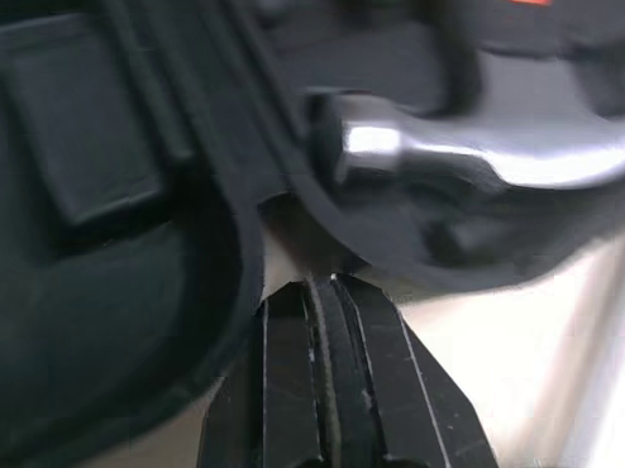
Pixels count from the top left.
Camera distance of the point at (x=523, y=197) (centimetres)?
11.7cm
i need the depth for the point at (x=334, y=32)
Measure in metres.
0.124m
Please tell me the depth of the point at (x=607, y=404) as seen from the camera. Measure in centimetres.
12.6cm
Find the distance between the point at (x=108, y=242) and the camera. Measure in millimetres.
102mm
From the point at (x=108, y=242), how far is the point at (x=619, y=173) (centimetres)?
11.9cm
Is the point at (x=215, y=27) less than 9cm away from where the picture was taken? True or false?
false
